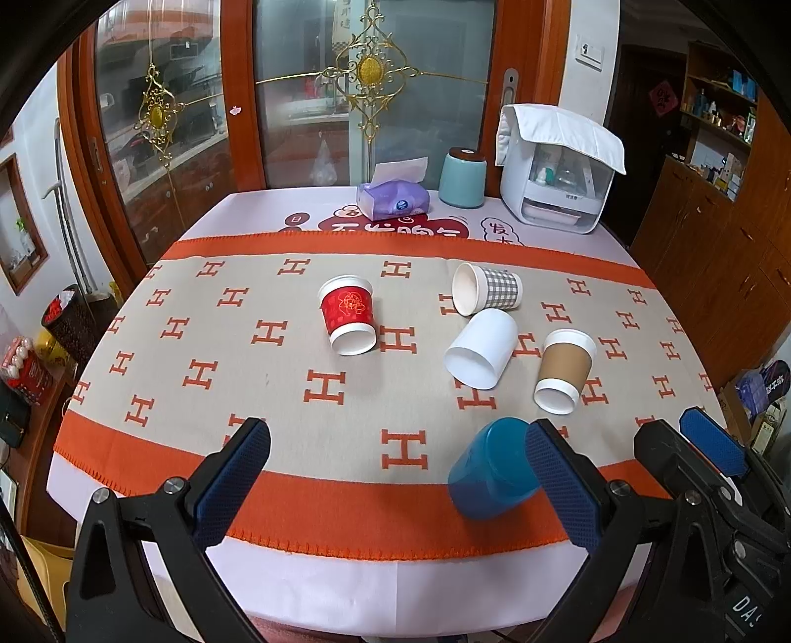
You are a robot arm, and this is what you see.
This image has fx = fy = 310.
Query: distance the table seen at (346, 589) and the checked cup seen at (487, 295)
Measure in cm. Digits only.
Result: 37.8
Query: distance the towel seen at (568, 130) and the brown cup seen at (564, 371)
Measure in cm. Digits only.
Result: 54.3
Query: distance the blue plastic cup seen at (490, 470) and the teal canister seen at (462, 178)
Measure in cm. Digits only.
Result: 64.1
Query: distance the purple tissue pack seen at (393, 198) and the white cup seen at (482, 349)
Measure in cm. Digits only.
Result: 42.2
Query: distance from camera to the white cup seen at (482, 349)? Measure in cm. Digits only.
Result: 31.8
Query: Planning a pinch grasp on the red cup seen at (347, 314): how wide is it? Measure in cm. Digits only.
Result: 5.9
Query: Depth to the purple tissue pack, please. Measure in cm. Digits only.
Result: 59.5
